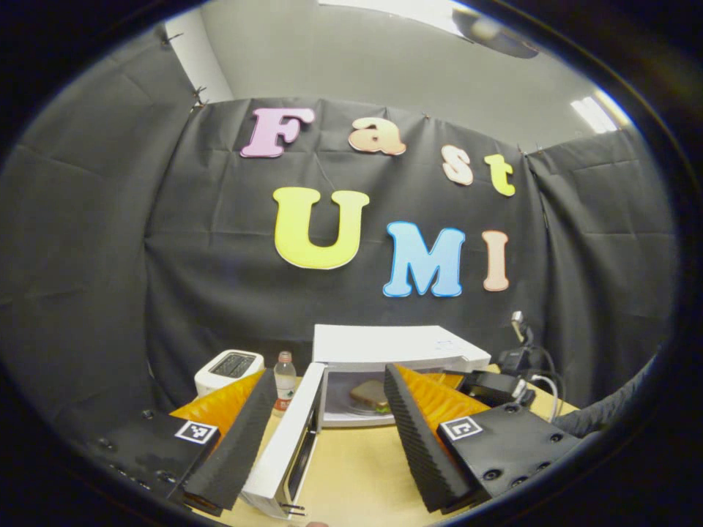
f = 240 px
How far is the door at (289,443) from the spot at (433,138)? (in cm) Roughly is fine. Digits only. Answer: 135
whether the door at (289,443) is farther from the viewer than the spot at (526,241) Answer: no
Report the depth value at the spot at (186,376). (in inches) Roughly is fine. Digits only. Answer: 26
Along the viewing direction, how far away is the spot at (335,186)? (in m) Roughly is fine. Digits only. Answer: 0.87
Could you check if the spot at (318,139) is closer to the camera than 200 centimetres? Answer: yes
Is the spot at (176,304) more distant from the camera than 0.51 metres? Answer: yes
